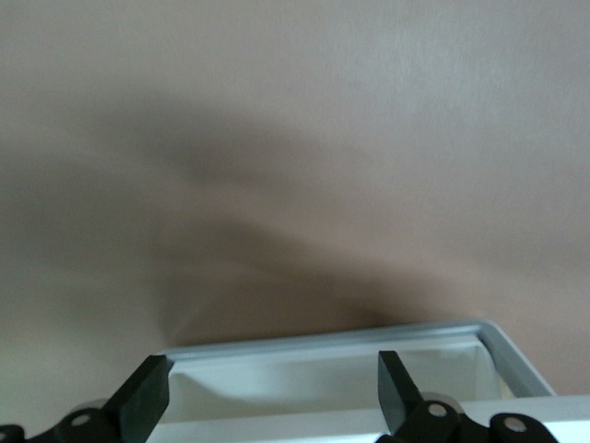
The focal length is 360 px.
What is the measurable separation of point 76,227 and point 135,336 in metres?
0.108

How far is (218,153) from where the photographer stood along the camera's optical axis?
0.836ft

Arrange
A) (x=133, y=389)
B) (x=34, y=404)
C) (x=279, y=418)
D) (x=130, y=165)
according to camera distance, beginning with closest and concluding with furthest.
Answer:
(x=133, y=389), (x=279, y=418), (x=130, y=165), (x=34, y=404)

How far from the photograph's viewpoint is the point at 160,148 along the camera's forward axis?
0.839 feet

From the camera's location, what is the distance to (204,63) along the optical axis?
9.23 inches

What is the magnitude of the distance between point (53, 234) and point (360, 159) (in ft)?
0.817

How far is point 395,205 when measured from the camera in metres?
0.262

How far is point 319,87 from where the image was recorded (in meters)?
0.236

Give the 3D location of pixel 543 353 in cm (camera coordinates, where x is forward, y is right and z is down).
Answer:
(30.1, 20.9, 10.9)

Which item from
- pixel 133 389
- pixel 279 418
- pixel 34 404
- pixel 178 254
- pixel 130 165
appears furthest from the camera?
pixel 34 404

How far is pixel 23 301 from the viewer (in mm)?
308

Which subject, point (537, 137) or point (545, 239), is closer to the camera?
point (537, 137)

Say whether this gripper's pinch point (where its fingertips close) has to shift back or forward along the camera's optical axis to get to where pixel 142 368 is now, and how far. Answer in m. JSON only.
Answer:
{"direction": "back", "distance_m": 0.029}

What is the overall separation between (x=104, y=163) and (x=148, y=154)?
35 mm

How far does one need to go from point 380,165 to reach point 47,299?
300 millimetres

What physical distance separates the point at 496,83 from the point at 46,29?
0.969ft

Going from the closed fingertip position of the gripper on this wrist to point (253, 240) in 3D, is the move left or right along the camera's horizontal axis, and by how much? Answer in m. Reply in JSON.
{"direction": "left", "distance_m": 0.024}

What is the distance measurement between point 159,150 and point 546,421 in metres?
0.285

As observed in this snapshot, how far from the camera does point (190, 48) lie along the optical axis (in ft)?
0.760

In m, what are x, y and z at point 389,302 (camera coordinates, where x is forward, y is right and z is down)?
(0.291, 0.075, 0.063)

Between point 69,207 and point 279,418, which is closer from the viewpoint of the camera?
point 279,418

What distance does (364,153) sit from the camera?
250mm

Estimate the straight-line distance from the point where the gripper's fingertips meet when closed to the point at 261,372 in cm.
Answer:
14.2

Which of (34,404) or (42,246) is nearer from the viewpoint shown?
(42,246)

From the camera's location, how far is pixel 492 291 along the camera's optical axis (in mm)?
283

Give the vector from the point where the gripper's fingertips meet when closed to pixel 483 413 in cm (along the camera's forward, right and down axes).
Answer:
(2.9, 11.2, 4.0)

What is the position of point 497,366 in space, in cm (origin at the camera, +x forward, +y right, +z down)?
(25.6, 14.4, 10.2)
